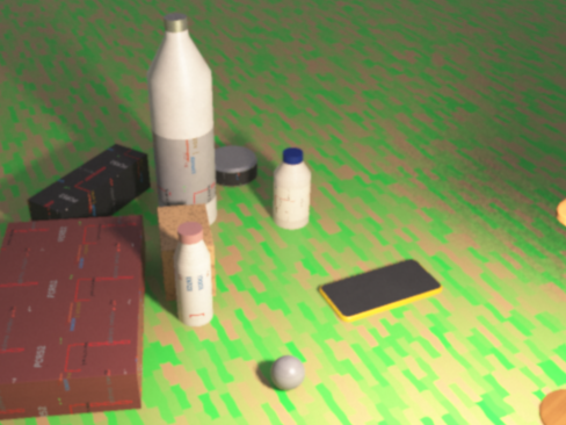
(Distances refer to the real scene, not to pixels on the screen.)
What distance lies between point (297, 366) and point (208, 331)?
0.489 feet

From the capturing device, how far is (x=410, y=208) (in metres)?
1.182

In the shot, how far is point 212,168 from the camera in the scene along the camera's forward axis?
43.07 inches

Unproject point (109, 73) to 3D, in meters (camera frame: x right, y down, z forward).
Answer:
(-0.370, -0.295, 1.596)

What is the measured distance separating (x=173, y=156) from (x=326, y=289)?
283 mm

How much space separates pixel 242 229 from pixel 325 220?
128 millimetres

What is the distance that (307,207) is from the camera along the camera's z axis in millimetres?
1125

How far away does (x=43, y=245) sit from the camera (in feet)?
3.234

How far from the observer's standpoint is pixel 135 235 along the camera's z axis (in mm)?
1010

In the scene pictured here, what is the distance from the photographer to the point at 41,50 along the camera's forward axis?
1.697 metres

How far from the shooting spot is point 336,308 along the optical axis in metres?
0.967

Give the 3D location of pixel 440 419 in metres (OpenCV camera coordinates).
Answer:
(0.174, 0.230, 0.827)

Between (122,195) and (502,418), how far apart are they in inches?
25.37

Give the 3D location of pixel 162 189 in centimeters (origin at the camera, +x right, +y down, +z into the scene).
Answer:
(-17.6, -3.3, 109.1)

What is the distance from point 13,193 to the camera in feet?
3.928

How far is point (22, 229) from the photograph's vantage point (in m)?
1.016
